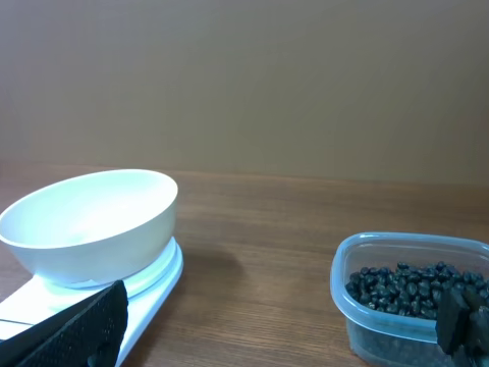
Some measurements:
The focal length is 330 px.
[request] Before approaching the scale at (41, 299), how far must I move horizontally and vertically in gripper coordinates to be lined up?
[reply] Shift 24.7 cm to the left and 16.9 cm down.
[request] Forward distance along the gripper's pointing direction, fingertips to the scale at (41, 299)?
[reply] Something like 17.4 cm.
